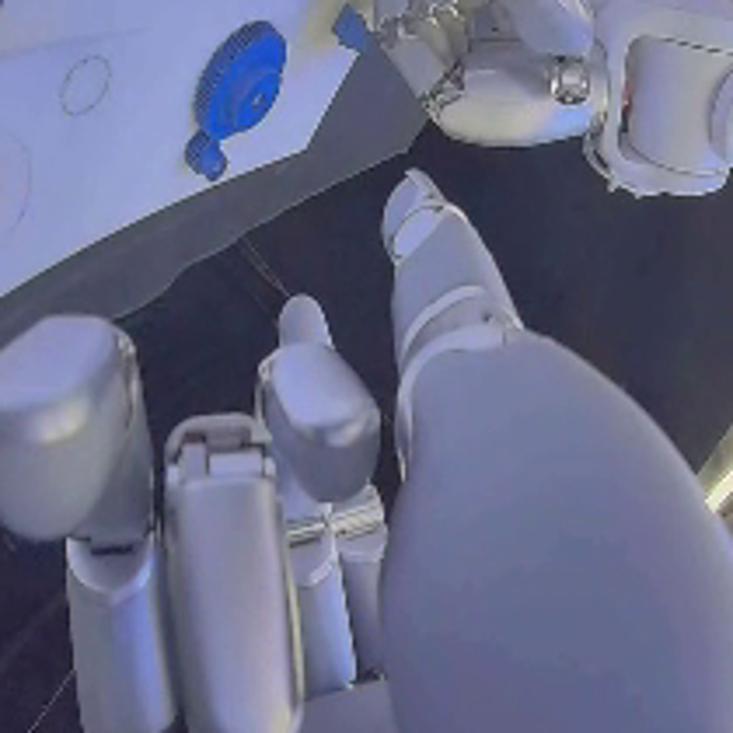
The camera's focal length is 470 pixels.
how far is the gear seen at x=239, y=85 from the surface at x=322, y=120 in real life
Answer:
0.194 meters
Tell me the distance from the camera to the gear seen at x=239, y=85.
Answer:
0.235 meters
What is the distance between the camera and the surface at x=89, y=47?
Answer:
0.151 meters
Estimate the distance from the camera to the surface at x=713, y=277.
Answer:
0.982 meters
Which is the more distant of the surface at x=703, y=260 and the surface at x=50, y=682?
Answer:
The surface at x=703, y=260
